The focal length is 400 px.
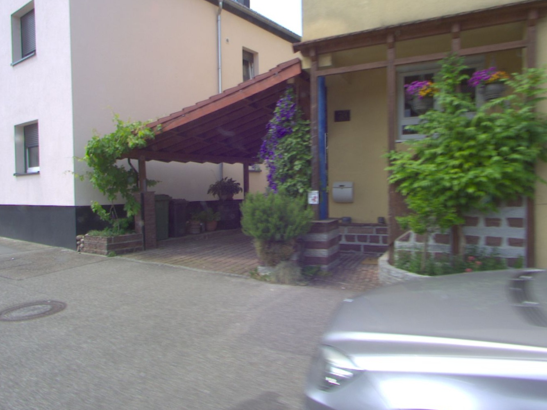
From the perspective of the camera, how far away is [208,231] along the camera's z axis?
11108 millimetres

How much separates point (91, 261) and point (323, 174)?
4646 mm

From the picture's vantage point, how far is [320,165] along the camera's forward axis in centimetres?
665

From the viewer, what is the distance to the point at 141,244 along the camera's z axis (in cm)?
882

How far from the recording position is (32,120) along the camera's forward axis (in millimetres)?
9987

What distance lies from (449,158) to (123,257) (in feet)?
20.2

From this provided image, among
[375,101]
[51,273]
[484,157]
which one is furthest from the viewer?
[375,101]

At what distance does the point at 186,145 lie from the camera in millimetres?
9429

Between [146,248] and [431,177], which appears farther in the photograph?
[146,248]

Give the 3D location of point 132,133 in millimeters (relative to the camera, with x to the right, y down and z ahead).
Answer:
(-2886, -1404, 8101)

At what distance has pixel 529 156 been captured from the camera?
194 inches

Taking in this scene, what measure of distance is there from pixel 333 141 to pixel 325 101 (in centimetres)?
134

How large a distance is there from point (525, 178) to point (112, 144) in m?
7.23

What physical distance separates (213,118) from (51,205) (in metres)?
4.73

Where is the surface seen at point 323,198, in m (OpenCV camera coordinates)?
(0.82, -0.11, 6.72)

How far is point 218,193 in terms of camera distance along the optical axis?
11093 mm

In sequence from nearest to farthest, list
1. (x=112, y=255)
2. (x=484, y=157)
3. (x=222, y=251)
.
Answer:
(x=484, y=157) < (x=112, y=255) < (x=222, y=251)

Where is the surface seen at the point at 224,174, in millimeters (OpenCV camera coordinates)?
(-1550, -925, 12546)

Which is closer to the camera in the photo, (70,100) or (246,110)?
(246,110)

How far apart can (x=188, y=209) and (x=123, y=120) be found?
117 inches

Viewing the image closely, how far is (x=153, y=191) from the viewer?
1041cm

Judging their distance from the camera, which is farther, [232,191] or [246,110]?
[232,191]

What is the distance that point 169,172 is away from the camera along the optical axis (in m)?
10.8
